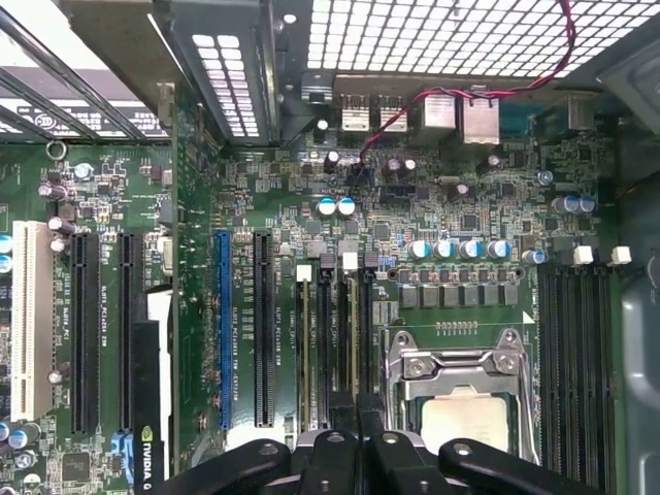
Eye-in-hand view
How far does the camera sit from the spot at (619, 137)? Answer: 21cm
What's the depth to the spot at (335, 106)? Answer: 19cm
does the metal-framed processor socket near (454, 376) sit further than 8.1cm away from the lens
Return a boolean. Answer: true
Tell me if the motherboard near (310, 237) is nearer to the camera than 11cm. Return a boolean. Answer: false
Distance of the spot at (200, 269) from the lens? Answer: 15cm
